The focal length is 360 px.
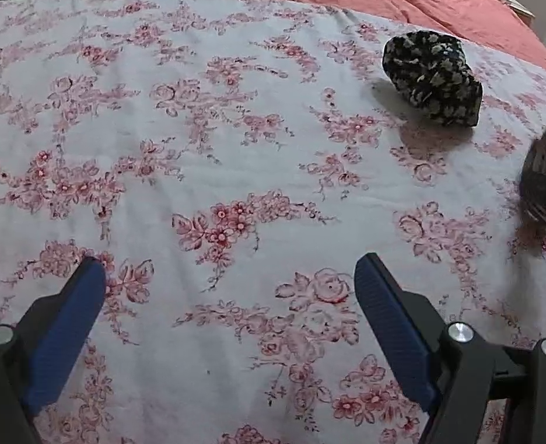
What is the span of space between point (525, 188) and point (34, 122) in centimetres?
31.8

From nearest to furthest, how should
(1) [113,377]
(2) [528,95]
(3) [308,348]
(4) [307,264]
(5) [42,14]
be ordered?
(1) [113,377] < (3) [308,348] < (4) [307,264] < (5) [42,14] < (2) [528,95]

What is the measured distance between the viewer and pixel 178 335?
0.438ft

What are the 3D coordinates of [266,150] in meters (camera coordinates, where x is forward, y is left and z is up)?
(0.196, 0.003, 0.039)

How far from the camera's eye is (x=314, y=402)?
126 millimetres

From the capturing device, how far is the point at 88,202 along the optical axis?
159 millimetres

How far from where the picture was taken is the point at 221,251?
0.517ft

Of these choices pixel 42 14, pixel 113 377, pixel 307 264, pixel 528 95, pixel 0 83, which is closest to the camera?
pixel 113 377

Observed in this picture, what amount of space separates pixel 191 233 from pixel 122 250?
3.2 centimetres

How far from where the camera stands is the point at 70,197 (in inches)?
6.26

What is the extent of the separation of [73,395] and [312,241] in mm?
124

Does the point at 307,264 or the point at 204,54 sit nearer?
the point at 307,264

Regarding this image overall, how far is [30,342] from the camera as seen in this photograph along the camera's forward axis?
67 millimetres

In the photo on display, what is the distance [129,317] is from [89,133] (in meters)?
0.115

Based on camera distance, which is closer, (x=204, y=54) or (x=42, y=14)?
(x=204, y=54)

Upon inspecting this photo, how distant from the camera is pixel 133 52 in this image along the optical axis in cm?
23.7

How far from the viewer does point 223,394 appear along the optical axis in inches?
4.86

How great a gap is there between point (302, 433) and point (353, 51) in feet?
0.924

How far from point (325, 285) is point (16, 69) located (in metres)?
0.275

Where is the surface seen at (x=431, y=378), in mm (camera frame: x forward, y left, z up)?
(73, -37, -37)

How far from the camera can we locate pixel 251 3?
31.4 centimetres

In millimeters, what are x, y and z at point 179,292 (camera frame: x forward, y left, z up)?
(144, 38, -30)
